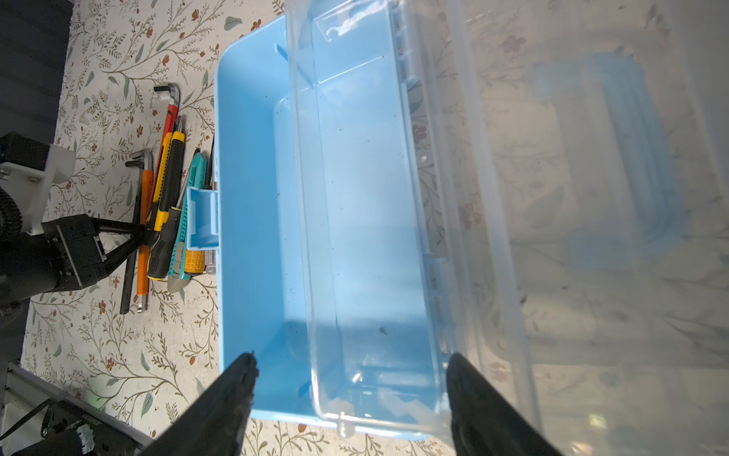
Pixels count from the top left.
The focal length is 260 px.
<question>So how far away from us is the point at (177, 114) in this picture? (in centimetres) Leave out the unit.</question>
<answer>35.0</answer>
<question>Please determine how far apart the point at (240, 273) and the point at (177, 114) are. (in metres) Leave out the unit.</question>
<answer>0.265</answer>
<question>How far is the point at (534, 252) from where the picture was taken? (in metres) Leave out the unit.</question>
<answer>0.175</answer>
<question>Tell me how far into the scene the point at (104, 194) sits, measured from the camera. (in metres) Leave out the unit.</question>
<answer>0.406</answer>
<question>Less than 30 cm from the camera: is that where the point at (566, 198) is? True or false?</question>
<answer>True</answer>
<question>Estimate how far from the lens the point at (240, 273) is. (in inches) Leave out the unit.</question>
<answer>8.6</answer>
